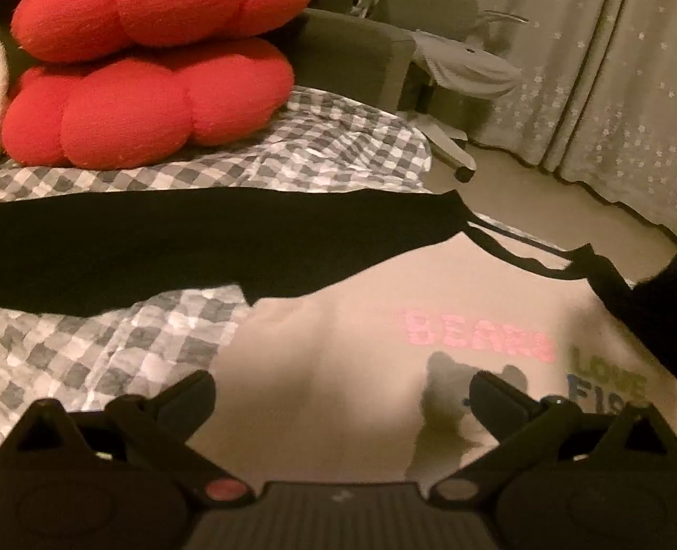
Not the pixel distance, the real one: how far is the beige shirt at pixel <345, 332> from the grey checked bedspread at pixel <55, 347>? The 3D distance between the beige shirt at pixel <345, 332> and the grey checked bedspread at pixel <55, 347> comes to 170 millimeters.
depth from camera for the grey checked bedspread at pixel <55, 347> The grey checked bedspread at pixel <55, 347> appears at a camera distance of 184 millimeters.
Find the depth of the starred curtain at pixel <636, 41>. Along the camera's viewing axis, the starred curtain at pixel <636, 41> is 1060 millimeters out.
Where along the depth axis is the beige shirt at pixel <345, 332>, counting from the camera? The camera sees the beige shirt at pixel <345, 332> at a depth of 212 millimeters.
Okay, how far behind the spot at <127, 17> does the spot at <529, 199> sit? In this image, the spot at <529, 199> is behind the spot at <127, 17> by roughly 1116 millimeters.
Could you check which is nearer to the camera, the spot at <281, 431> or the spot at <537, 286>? Looking at the spot at <281, 431> and the spot at <537, 286>, what sits nearer the lens is the spot at <281, 431>.
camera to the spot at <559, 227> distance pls Along the camera's viewing axis, the spot at <559, 227> is 1265 millimeters out.
